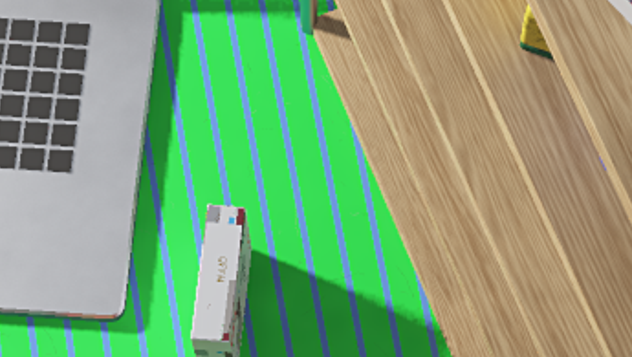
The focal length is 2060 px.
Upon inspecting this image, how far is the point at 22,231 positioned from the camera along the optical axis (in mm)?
1395

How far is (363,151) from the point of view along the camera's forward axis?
142.3 cm

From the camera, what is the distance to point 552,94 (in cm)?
95.6

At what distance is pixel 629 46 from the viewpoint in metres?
0.807

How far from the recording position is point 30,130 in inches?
55.91

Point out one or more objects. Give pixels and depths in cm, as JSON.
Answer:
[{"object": "box", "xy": [222, 290], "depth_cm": 130.5}]
